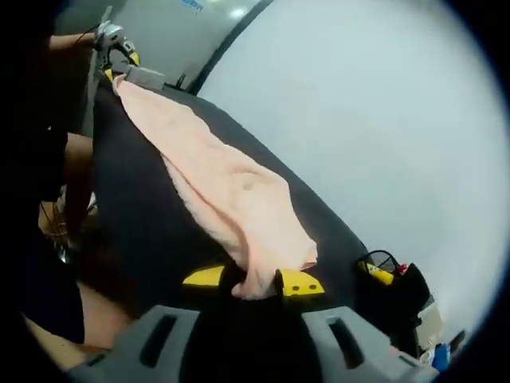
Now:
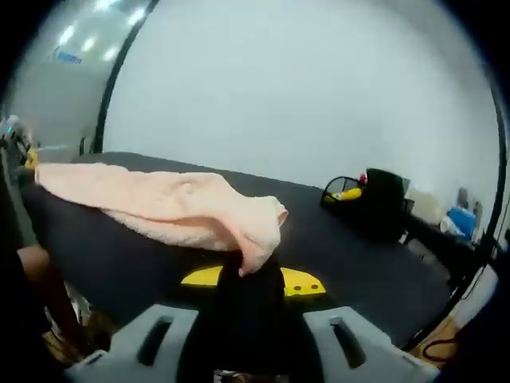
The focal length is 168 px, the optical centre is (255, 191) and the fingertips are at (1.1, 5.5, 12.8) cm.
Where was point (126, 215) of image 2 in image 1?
[177, 173]
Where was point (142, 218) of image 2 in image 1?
[190, 185]
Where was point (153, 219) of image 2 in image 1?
[199, 193]
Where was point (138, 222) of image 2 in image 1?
[184, 186]
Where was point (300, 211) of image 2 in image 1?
[332, 258]
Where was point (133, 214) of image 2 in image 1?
[185, 176]
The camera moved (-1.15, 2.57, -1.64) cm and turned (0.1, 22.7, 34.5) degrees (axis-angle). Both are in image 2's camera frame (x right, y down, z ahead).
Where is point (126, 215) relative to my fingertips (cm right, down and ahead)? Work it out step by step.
Match in image 1: (177, 173)
Lens distortion: too large to triangulate
Depth by eye ≈ 16.5 cm
Right of the camera ≈ -16.3 cm
Down from the camera ≈ 3.1 cm
From the fingertips = (right, down, depth) - fingertips = (-16.3, 3.1, 16.5) - (1.1, 5.5, 12.8) = (-17.4, -2.4, 3.7) cm
Between the fingers? no
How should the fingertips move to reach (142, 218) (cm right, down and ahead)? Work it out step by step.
Match in image 1: (190, 185)
Lens distortion: too large to triangulate
Depth by eye ≈ 16.5 cm
Right of the camera ≈ -13.4 cm
Down from the camera ≈ 3.2 cm
From the fingertips = (right, down, depth) - fingertips = (-13.4, 3.2, 16.5) - (1.1, 5.5, 12.8) = (-14.5, -2.3, 3.7) cm
Between the fingers? no
